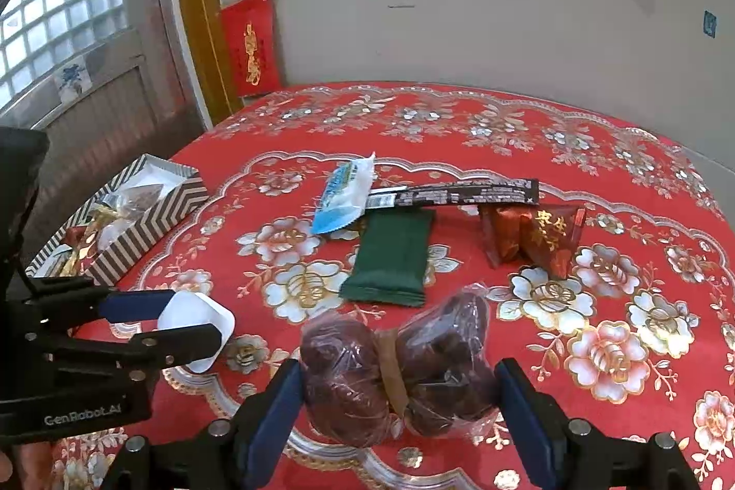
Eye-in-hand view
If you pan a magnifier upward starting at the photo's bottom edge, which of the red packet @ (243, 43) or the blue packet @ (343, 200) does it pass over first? the blue packet
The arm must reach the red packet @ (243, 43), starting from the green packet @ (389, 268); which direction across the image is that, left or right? left
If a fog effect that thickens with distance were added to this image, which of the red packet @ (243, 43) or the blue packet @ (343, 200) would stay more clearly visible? the blue packet
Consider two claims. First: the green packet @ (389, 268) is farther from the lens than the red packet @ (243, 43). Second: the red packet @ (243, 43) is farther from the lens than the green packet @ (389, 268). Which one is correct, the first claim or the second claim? the second claim
